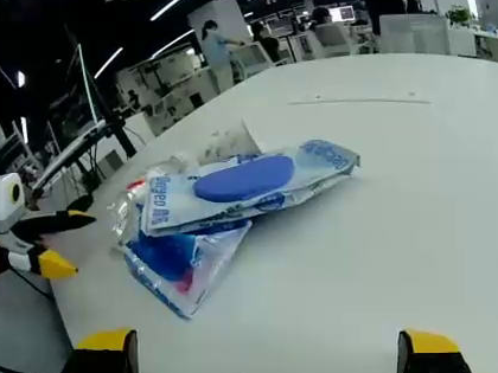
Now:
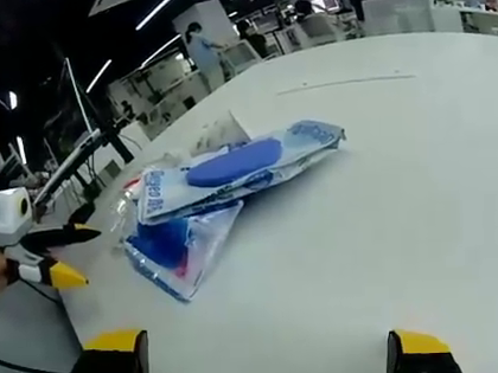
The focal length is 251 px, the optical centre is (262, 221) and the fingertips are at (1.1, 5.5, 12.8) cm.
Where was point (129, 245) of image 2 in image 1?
[129, 250]
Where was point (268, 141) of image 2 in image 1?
[279, 157]
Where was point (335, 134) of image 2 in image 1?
[349, 160]
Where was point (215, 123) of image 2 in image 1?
[226, 133]
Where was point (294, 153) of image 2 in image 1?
[307, 176]
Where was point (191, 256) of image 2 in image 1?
[196, 275]
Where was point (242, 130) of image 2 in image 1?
[253, 143]
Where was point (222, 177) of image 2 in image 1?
[231, 193]
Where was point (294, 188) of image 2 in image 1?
[306, 211]
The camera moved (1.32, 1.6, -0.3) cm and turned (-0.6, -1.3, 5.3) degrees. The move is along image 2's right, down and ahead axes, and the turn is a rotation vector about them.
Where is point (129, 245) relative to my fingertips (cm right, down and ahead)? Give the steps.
In image 1: (129, 250)
Lens distortion: too large to triangulate
Depth by eye ≈ 26.4 cm
Right of the camera ≈ -15.6 cm
Down from the camera ≈ 2.8 cm
From the fingertips = (right, down, depth) − fingertips = (-15.6, 2.8, 26.4) − (1.1, 5.5, 12.8) = (-16.7, -2.7, 13.6) cm
Between the fingers? no
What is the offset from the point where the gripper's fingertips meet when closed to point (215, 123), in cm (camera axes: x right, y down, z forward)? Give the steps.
In image 1: (226, 133)
Lens distortion: too large to triangulate
Depth by eye ≈ 30.7 cm
Right of the camera ≈ -6.2 cm
Down from the camera ≈ -12.8 cm
From the fingertips = (right, down, depth) − fingertips = (-6.2, -12.8, 30.7) − (1.1, 5.5, 12.8) = (-7.3, -18.3, 17.9) cm
Between the fingers? no
